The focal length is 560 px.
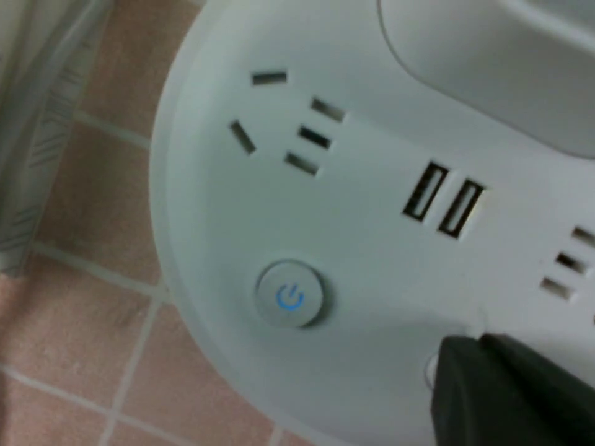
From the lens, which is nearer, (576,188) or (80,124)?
(576,188)

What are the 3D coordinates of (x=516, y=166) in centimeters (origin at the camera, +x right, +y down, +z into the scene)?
(4.6, -1.2, 12.2)

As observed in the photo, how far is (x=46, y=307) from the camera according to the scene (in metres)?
0.160

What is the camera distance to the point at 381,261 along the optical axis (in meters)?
0.126

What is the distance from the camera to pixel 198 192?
0.125m

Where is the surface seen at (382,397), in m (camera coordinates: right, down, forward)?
(0.020, 0.041, 0.132)

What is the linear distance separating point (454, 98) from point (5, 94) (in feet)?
0.347

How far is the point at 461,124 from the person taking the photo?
0.395 ft

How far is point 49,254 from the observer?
0.518 feet

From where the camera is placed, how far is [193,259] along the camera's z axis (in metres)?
0.128

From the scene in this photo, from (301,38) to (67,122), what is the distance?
0.072 metres

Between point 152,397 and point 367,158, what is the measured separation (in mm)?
97

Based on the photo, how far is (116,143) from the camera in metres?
0.152

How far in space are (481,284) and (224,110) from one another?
0.224ft

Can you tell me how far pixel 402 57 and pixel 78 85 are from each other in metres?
0.086

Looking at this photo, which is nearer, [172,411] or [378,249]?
[378,249]

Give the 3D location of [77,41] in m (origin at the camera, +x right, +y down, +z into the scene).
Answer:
(-0.055, -0.045, 0.140)

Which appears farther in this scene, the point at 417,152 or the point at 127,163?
the point at 127,163

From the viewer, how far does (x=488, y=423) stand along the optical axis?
0.278 ft

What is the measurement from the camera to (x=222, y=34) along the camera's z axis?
11.9 centimetres
